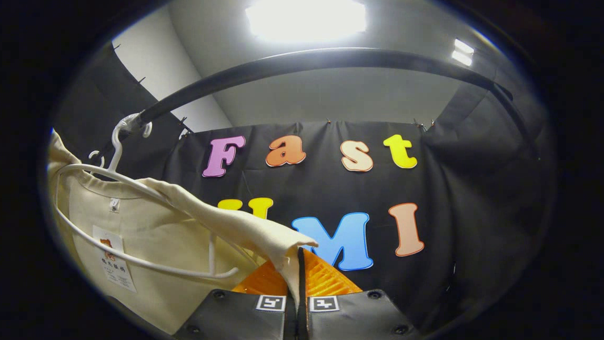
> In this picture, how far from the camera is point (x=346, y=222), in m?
approximately 0.664 meters
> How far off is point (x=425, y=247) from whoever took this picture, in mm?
approximately 519 millimeters
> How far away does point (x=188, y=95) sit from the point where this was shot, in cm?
approximately 10.0 centimeters
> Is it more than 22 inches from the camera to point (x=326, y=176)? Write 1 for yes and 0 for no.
1
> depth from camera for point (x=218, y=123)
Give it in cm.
approximately 233.5 centimeters
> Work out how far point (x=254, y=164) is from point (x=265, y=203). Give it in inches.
approximately 11.4 inches
